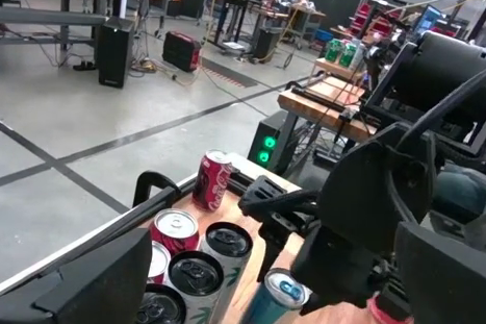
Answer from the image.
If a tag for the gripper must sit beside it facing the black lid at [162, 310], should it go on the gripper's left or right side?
left
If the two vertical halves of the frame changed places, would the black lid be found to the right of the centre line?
yes
